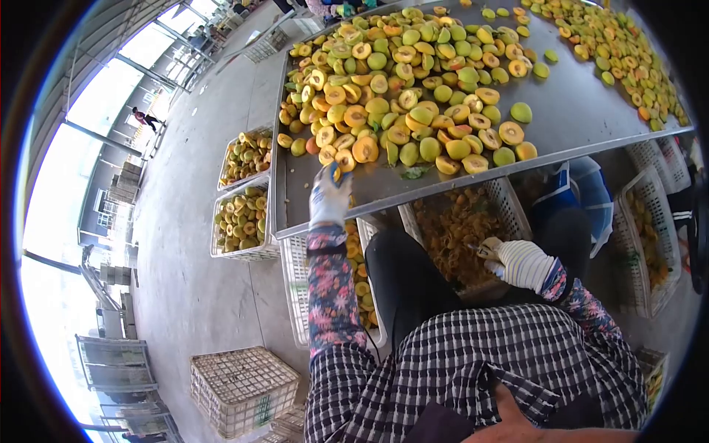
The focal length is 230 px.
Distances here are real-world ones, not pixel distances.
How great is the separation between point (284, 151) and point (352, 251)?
18.54 inches

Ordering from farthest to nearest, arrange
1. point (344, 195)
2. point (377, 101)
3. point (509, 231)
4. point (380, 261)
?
point (509, 231) → point (377, 101) → point (380, 261) → point (344, 195)

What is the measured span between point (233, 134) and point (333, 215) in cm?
224.9

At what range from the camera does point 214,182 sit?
1.969m

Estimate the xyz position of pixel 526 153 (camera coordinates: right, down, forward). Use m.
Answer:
(0.397, -0.177, 0.432)

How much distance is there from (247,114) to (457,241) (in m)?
2.283

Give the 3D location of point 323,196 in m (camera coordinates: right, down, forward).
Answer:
(-0.078, -0.058, 0.433)

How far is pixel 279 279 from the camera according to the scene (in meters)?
1.205

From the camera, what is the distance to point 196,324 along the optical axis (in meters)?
1.562

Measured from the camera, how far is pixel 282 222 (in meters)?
0.680

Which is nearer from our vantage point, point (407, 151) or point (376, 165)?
point (407, 151)

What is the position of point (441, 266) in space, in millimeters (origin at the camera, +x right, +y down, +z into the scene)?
(290, 151, 808)

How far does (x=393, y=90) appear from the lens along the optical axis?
61.8 cm

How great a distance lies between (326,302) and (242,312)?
4.183 feet

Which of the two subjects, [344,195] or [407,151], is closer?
[344,195]

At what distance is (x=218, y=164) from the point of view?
6.624 feet

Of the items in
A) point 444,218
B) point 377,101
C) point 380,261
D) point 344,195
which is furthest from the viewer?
point 444,218

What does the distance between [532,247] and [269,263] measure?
1317 millimetres

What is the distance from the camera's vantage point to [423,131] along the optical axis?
0.528 meters

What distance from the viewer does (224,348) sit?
132.1 centimetres

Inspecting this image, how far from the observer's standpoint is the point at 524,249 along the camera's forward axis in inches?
12.86

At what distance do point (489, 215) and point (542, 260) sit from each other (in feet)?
1.780
